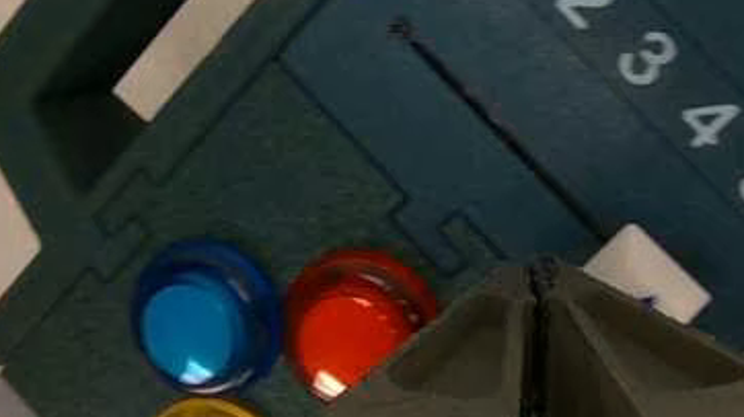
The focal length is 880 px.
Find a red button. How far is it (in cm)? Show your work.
Pixel: (354, 325)
Edge pixels: (293, 360), (402, 263)
Size in the image = sqrt((402 - 293)^2 + (360 - 263)^2) = 146 px
True size: about 2.8 cm
Depth = focal length * true size / size in the image = 880 * 2.8 / 146 = 16.9 cm
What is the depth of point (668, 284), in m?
0.149
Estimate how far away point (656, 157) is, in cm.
15.4
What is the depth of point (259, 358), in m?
0.173
